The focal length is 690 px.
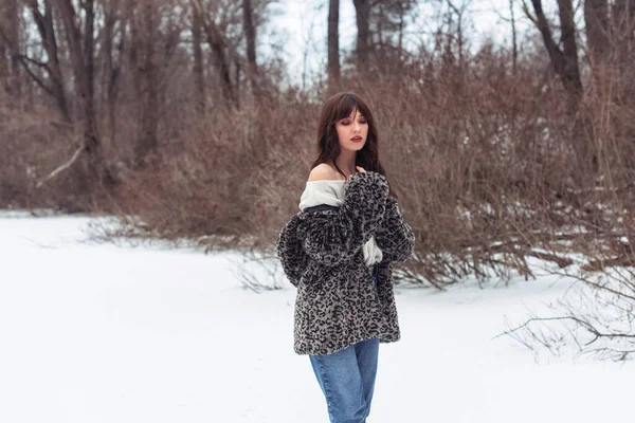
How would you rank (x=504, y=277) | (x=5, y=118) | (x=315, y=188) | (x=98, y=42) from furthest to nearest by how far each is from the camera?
(x=98, y=42) > (x=5, y=118) > (x=504, y=277) > (x=315, y=188)

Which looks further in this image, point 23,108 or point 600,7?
point 23,108

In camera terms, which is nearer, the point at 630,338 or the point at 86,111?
the point at 630,338

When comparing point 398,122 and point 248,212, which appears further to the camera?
point 248,212

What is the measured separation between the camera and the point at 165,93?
98.3 feet

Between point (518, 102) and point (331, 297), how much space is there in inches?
240

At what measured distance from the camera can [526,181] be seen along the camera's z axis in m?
7.35

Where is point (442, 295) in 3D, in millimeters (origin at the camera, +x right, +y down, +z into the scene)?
(1330, 892, 7289)

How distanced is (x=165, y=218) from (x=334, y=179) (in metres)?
11.3

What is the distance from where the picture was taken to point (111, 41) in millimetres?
32219

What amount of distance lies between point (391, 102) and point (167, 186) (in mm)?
6731

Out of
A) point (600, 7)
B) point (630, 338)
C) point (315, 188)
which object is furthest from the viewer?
point (600, 7)

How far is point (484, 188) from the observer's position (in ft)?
24.3

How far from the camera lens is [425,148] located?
731 cm

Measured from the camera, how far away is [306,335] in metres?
2.65

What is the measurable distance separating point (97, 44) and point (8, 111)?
1527cm

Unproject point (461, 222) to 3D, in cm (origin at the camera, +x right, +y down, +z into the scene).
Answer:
(150, 12, 714)

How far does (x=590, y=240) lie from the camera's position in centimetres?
603

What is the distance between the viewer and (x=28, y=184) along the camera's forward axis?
2302cm

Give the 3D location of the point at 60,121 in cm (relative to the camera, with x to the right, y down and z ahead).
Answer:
(-881, -310, 2358)

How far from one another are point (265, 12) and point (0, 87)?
32.8 feet

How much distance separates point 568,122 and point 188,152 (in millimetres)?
7876

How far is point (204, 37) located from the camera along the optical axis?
19234 mm
